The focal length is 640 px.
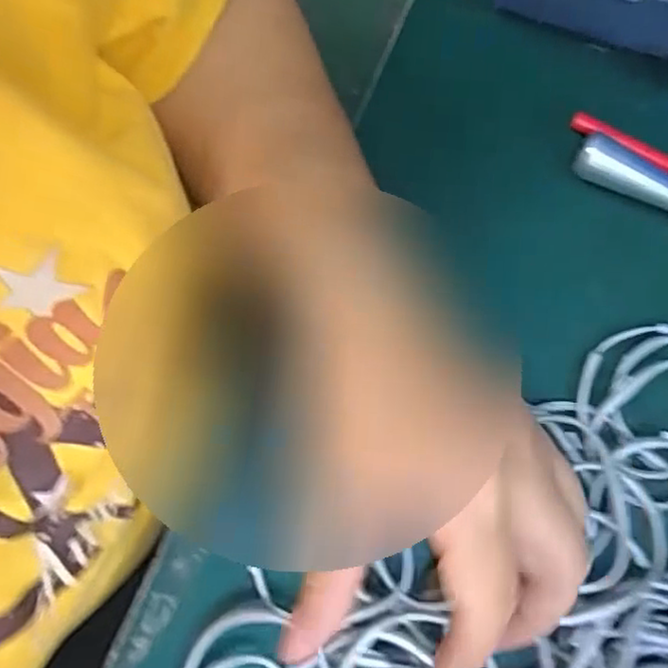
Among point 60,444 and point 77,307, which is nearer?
point 77,307

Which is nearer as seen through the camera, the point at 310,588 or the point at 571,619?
the point at 310,588

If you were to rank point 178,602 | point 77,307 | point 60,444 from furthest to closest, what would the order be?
point 178,602
point 60,444
point 77,307

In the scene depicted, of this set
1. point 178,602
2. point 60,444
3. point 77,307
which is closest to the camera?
point 77,307

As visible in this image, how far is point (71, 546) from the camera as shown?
245 mm

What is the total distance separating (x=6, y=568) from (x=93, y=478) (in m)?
0.032

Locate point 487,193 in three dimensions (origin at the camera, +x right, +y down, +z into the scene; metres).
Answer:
(0.074, -0.067, 0.285)

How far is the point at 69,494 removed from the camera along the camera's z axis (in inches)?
9.28

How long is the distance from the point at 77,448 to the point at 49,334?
0.043 m

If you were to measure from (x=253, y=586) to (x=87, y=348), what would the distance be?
127 millimetres

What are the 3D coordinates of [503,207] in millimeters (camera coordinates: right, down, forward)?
(81, -60, 284)

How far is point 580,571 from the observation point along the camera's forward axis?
204 mm

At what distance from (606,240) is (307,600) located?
19.3 centimetres

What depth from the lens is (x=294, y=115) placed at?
0.790 ft

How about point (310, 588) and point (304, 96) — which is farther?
point (304, 96)

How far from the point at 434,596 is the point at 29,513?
14.4cm

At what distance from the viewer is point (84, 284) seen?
19.7cm

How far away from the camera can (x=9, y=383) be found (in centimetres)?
20.9

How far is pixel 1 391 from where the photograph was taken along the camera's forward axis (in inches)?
8.21

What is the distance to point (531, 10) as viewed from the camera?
0.272 m

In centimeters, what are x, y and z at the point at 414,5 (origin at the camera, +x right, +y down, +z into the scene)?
(4.0, -16.1, 29.3)

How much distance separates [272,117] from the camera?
23.8 centimetres
